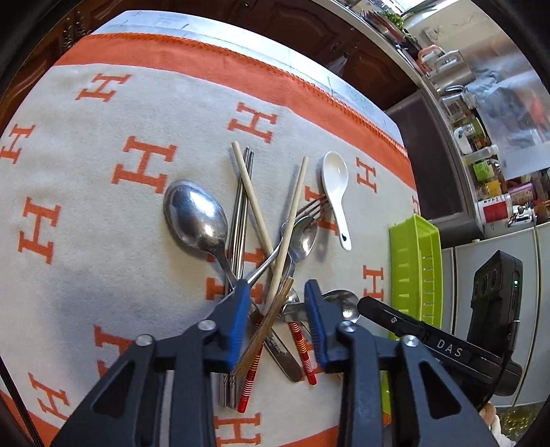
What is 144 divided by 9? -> It's 16.
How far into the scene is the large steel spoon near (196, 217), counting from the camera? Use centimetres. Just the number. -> 14.0
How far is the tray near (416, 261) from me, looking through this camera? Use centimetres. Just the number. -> 22.4
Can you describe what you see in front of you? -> A loose pile of spoons and chopsticks lies on a pale cloth with orange markings, with a bright green container to the right. Your blue-tipped gripper fingers reach in from the bottom, and a black device marked DAS is at the right side.
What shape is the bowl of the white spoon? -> It is a rounded oval.
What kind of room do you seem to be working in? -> It looks like a kitchen, with wooden cabinets and a counter crowded with bottles and jars.
